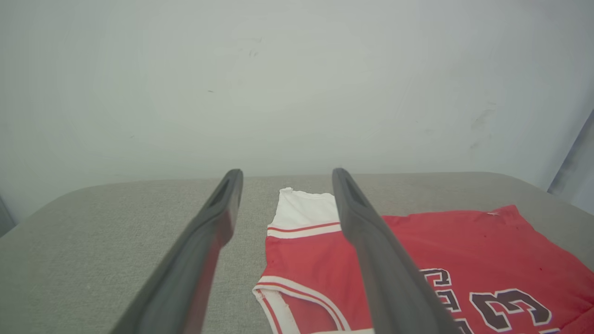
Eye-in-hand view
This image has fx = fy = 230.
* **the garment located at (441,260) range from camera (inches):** 11.4
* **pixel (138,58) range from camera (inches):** 19.9
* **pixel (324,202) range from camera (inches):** 15.5
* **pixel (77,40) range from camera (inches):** 18.5
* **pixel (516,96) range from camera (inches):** 28.0
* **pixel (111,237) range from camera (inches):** 11.9
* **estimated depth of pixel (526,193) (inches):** 19.1
